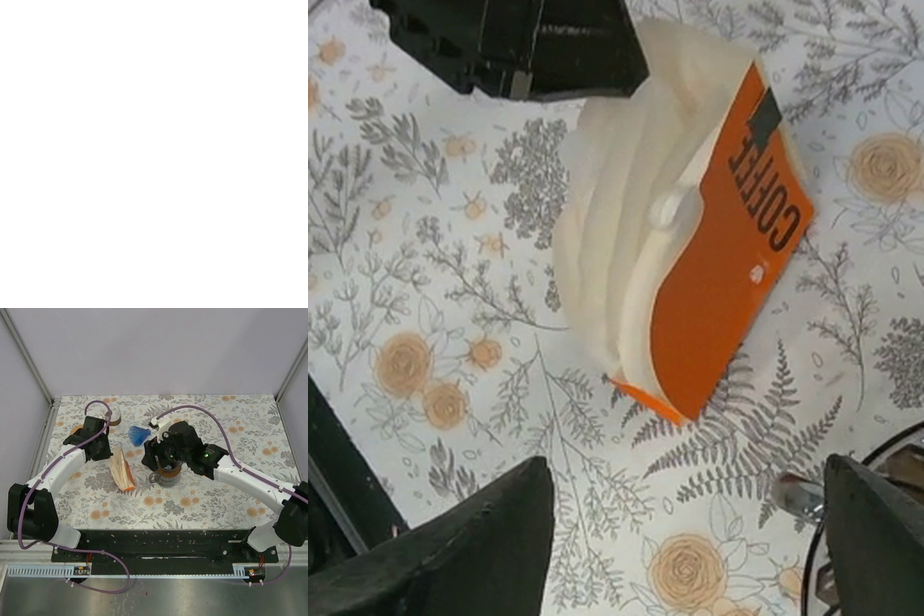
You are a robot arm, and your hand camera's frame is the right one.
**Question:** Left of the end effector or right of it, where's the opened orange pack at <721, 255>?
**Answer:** right

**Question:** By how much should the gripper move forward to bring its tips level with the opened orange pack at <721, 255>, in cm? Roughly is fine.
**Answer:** 16 cm

